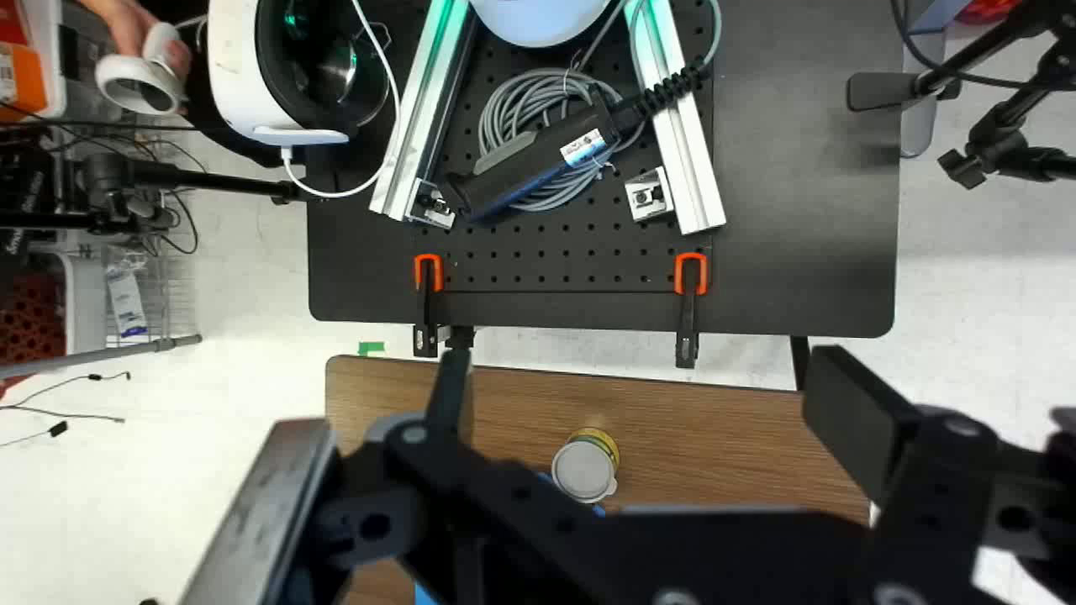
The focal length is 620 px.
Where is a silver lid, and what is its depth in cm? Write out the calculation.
Position in the image: (589, 468)
Edge pixels: (569, 444), (597, 500)
Size in the image = √((597 - 569)² + (500 - 444)²) = 63 px
Actual size ≈ 6.2 cm
Distance = focal length × actual size / size in the image = 620 × 6.2 / 63 = 61.0 cm
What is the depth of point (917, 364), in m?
1.224
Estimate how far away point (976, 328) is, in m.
1.191
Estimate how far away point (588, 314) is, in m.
0.636
